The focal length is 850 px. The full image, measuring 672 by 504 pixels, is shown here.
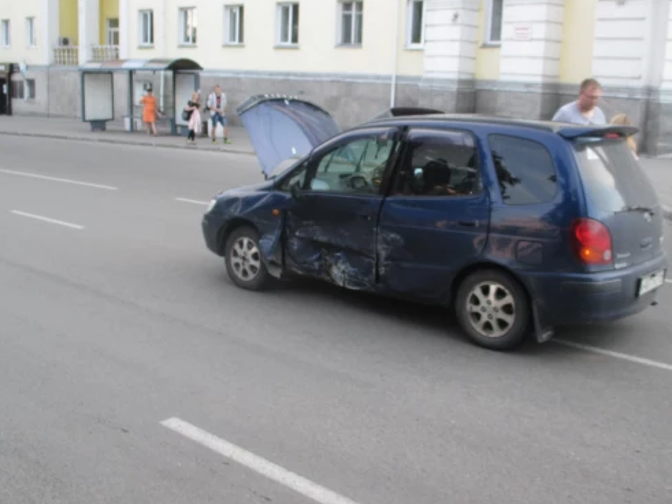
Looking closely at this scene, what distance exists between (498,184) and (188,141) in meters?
21.9

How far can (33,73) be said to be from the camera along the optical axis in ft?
152

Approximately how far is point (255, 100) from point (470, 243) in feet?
22.9

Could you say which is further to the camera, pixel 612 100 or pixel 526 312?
pixel 612 100

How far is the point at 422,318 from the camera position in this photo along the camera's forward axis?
706 cm

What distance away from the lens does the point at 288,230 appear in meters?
7.39

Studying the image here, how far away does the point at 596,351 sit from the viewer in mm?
6238

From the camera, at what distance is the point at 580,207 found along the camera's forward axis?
19.0 ft

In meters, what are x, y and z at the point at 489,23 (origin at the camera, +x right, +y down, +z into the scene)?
(4.56, -6.78, 25.11)

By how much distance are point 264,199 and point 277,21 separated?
1022 inches

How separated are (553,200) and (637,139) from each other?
53.2 feet

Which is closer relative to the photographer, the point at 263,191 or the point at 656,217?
the point at 656,217

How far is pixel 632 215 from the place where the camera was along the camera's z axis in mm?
6127

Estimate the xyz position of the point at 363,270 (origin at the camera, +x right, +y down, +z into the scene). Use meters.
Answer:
(0.22, 0.15, 6.86)

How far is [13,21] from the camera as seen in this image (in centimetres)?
4844

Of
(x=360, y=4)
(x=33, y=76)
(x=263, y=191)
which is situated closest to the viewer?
(x=263, y=191)

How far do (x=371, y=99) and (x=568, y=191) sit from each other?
916 inches

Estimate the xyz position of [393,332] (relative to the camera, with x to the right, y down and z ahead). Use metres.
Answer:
(0.45, 0.62, 6.66)

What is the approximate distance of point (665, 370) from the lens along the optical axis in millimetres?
5845

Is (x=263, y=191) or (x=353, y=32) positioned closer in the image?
(x=263, y=191)

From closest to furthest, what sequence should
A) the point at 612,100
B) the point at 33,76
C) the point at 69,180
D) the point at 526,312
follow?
the point at 526,312 < the point at 69,180 < the point at 612,100 < the point at 33,76

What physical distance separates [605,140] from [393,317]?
7.27 feet

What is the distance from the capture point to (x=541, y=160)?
5.99 m
